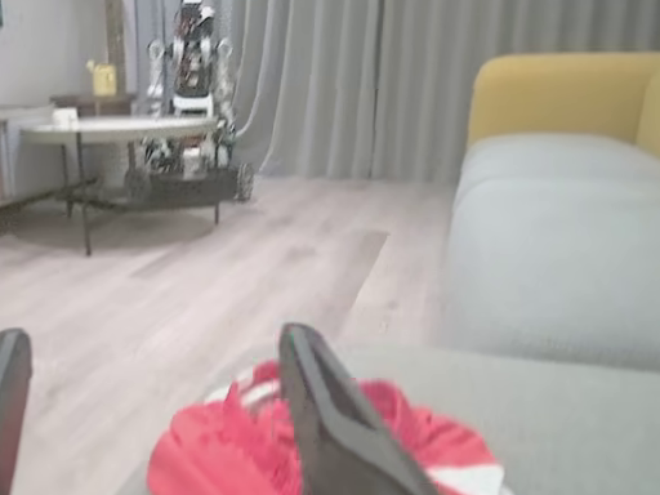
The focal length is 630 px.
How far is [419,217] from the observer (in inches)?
121.13

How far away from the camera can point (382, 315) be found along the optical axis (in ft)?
5.933

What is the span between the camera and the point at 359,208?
3.226 meters

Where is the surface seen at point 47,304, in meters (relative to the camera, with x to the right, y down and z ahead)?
(-0.815, 0.164, 1.719)

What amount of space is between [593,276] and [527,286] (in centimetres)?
8.2

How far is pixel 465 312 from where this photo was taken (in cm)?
102.7

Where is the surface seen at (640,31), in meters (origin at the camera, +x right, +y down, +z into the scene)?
(1.526, -1.088, 3.765)

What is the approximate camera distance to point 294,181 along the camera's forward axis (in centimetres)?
398.1

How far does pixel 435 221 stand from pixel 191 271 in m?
1.265

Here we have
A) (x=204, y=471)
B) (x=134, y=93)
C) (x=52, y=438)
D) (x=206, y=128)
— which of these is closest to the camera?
(x=204, y=471)

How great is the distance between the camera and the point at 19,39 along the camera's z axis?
2.948 m

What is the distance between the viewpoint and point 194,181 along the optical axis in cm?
309.4

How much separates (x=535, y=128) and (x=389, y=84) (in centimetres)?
119.7

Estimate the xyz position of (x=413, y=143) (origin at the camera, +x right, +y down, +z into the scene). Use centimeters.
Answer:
(46.9, -61.4, 409.1)

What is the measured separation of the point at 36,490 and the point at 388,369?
0.670 metres

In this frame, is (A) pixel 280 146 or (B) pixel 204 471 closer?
(B) pixel 204 471

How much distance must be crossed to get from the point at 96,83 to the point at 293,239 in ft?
4.787

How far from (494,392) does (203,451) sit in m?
0.262

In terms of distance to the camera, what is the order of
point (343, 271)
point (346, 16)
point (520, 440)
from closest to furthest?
point (520, 440), point (343, 271), point (346, 16)

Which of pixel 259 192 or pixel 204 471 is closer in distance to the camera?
pixel 204 471

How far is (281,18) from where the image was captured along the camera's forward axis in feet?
13.291

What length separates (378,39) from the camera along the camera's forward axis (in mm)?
3987

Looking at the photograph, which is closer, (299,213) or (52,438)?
(52,438)
